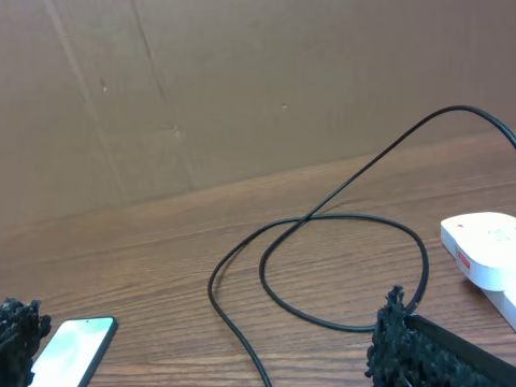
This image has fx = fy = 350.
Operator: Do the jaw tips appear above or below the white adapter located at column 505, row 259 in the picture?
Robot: Below.
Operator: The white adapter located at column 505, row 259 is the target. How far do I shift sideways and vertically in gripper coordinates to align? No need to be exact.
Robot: Right 21 cm; down 8 cm.
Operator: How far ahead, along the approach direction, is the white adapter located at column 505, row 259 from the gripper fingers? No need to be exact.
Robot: 14 cm.
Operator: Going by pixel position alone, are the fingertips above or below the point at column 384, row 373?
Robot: Above.
